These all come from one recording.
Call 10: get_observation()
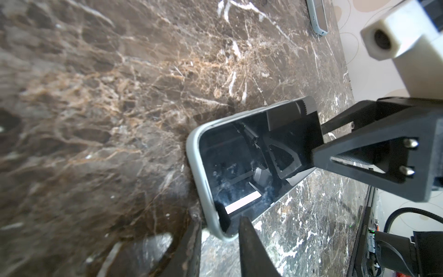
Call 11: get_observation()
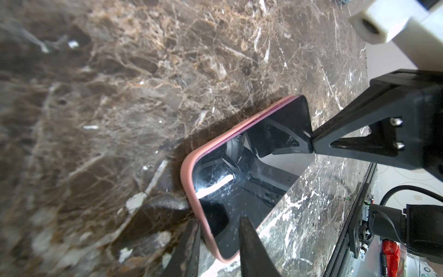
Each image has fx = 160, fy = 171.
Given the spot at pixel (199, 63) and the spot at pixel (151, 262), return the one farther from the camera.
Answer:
spot at pixel (199, 63)
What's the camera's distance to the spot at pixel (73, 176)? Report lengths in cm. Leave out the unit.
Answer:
6.4
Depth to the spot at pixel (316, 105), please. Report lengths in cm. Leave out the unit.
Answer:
22.4
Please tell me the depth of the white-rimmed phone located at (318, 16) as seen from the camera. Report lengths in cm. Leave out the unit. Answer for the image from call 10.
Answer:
30.9
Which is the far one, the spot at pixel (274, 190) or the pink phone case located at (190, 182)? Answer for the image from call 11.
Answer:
spot at pixel (274, 190)
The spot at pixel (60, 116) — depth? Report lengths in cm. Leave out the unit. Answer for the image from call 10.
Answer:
6.7
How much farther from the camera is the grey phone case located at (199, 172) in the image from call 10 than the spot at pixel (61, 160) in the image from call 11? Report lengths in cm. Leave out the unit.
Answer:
3.4
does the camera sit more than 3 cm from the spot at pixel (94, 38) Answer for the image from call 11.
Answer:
Yep.
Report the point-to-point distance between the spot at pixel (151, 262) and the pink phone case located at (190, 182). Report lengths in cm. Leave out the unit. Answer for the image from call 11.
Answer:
4.3
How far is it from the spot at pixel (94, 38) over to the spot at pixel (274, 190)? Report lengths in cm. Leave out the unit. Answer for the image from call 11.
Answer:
14.5
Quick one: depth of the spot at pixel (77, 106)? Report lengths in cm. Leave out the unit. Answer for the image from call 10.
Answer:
7.1
